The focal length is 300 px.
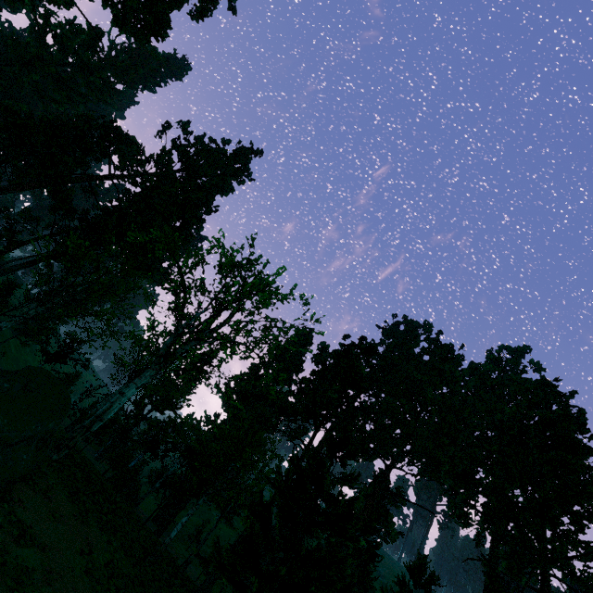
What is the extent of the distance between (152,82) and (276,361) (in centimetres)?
7326

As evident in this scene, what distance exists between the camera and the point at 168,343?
79.3ft

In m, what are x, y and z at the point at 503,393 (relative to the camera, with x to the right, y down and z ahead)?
(37.61, 17.58, 53.84)

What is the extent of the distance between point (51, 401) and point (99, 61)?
269 feet

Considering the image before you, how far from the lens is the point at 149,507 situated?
5041cm

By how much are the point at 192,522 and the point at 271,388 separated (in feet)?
139

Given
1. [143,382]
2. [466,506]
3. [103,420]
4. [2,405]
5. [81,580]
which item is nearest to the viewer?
[81,580]

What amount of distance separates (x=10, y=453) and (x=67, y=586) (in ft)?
20.8

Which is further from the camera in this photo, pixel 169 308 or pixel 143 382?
pixel 169 308

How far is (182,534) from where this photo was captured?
46.7 meters

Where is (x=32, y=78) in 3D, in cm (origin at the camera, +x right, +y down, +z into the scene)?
(-4940, -4089, 5556)

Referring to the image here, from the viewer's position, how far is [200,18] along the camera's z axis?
2888 centimetres

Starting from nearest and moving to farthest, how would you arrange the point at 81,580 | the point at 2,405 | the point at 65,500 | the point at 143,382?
the point at 81,580 < the point at 2,405 < the point at 65,500 < the point at 143,382

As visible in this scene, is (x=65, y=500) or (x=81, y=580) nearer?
(x=81, y=580)

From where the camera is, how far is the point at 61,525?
586 inches

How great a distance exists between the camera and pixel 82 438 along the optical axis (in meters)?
19.5

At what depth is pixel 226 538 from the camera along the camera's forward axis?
53.0m

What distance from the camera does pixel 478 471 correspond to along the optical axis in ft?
149

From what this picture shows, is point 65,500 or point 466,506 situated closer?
point 65,500

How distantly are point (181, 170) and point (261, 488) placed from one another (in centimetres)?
4110

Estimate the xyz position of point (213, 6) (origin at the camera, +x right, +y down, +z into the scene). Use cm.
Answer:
(-807, -2826, 2884)

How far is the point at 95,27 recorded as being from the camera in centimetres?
5984

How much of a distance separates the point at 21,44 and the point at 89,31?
1449 cm
